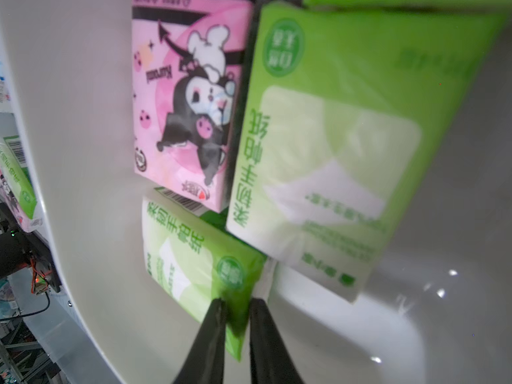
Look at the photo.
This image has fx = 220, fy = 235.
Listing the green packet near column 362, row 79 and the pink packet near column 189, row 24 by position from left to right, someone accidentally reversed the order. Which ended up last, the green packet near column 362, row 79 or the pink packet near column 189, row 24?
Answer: the pink packet
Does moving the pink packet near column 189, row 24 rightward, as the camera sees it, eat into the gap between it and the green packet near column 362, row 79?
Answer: yes
